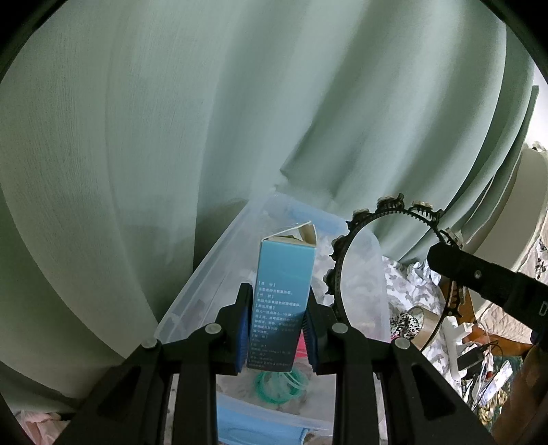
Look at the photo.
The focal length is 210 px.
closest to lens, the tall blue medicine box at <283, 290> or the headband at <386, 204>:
the tall blue medicine box
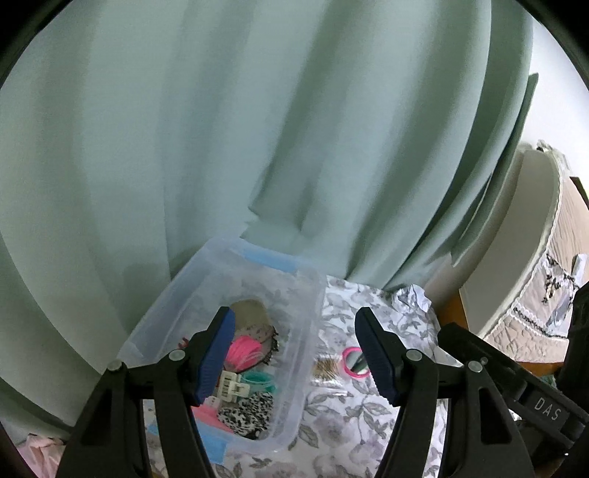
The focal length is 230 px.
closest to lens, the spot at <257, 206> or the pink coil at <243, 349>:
the pink coil at <243, 349>
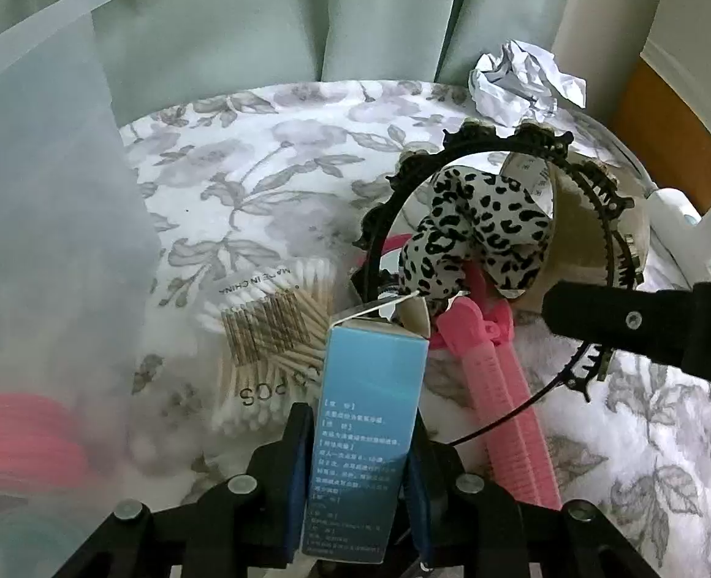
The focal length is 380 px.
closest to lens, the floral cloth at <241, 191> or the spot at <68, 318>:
the spot at <68, 318>
